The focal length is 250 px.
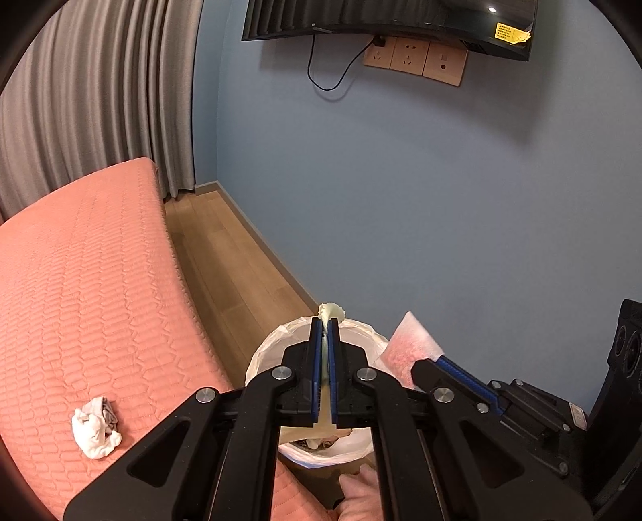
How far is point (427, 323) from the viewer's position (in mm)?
595

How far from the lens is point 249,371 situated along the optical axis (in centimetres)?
31.7

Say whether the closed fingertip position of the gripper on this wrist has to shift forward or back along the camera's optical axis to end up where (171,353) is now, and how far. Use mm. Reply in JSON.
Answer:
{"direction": "forward", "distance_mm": 187}

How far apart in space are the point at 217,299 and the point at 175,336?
680 millimetres

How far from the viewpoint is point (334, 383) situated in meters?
0.081

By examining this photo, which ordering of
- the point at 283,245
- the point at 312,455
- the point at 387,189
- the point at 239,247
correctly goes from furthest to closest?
the point at 239,247 > the point at 283,245 > the point at 387,189 > the point at 312,455

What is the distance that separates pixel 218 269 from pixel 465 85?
3.792 feet

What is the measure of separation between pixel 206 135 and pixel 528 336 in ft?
5.891

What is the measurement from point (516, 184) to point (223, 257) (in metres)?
1.192

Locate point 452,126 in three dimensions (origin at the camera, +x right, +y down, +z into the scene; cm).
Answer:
(24.2, -25.7, 36.9)

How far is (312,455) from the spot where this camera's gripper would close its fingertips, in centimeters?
23.8

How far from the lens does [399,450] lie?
0.047m

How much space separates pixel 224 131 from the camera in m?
1.212

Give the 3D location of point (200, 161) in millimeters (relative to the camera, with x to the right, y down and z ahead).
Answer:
(-829, -683, 1410)

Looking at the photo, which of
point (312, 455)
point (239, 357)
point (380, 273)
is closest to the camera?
point (312, 455)

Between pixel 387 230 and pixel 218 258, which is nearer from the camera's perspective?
pixel 387 230

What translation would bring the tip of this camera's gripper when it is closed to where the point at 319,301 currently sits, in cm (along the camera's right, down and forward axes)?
(-1.9, 12.1, 85.3)

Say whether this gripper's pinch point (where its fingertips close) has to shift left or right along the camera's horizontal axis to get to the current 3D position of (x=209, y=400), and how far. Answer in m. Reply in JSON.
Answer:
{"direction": "left", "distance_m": 0.037}

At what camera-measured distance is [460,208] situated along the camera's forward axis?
1.408 ft

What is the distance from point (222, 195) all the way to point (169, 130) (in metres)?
0.594

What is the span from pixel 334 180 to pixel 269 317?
0.597 m

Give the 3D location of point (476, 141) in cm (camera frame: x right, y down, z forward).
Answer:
(27.4, -22.1, 34.6)

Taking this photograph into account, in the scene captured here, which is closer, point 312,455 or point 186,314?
point 312,455

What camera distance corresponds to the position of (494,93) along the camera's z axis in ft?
0.889

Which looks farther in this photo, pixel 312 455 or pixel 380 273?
pixel 380 273

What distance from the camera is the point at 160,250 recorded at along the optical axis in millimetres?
469

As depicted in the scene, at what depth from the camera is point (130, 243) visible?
17.97 inches
